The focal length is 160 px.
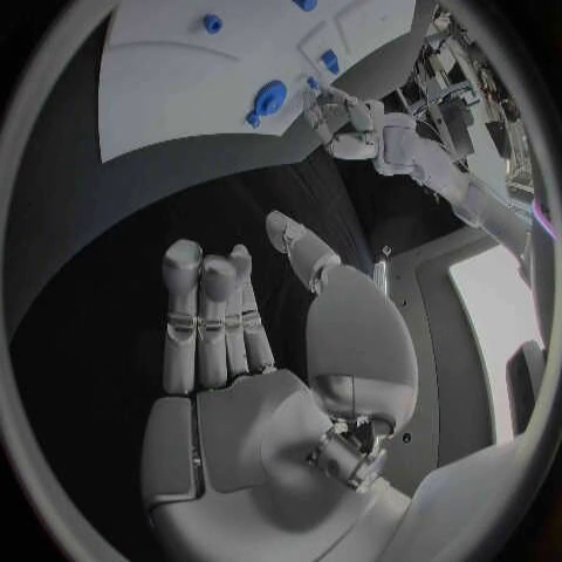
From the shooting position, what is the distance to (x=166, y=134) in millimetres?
138

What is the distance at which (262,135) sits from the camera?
0.310 meters

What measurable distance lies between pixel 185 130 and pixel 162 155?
0.045m

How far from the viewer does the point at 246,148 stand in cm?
32.1

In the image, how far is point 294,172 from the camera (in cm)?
130.7

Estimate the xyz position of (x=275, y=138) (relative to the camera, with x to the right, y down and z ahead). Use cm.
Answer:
(-0.2, -31.2, 36.7)

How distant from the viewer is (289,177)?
4.061ft

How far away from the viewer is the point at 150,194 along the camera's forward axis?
0.683ft

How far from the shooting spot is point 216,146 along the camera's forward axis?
242mm

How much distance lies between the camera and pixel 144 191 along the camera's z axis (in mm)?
189

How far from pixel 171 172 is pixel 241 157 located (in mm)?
195

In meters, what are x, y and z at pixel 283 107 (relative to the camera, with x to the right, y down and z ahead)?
(0.015, -0.285, 0.249)

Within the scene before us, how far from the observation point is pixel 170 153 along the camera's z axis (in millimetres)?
173

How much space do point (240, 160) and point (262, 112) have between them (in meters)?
0.167

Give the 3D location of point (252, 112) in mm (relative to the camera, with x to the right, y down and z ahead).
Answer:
(-42, -233, 213)
